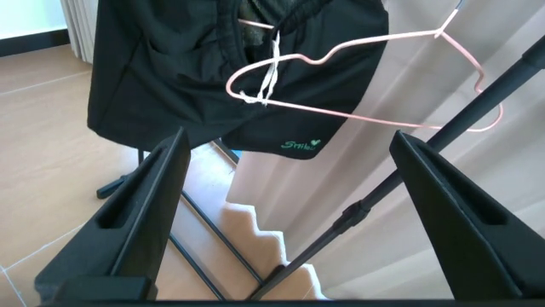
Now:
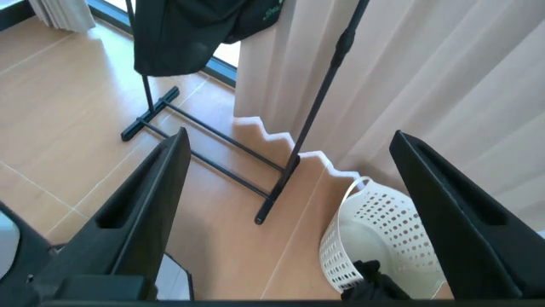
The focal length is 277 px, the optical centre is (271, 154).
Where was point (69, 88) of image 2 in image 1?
[68, 124]
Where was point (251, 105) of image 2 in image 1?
[248, 194]
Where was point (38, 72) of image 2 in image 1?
[46, 99]
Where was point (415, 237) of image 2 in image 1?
out of view
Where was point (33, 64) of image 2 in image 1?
[45, 90]
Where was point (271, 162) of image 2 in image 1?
[250, 267]
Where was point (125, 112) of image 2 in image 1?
[114, 164]
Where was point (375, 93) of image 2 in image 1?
[384, 238]
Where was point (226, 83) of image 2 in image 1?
[230, 158]
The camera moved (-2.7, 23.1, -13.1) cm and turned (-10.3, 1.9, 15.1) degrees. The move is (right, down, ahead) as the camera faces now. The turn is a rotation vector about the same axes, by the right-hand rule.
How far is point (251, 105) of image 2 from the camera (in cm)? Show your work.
In image 1: (248, 194)
Lens distortion: small
Without the rotation = (248, 194) rotated by (10.3, -1.9, -15.1) degrees = (244, 150)
Shift in y = 150 - 105 = 45 px
Pixels from centre = 150 - 154 = -4 px
Depth = (focal length · move down - pixels from centre · move ahead) / shift = (277 · 23.1 - (-4) · (-13.1)) / 45 = (6398.7 - 52.4) / 45 = 6346.3 / 45 = 141.0 cm
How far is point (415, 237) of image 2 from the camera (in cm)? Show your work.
In image 1: out of view, so can't triangulate
Depth by eye ≈ 107.9 cm
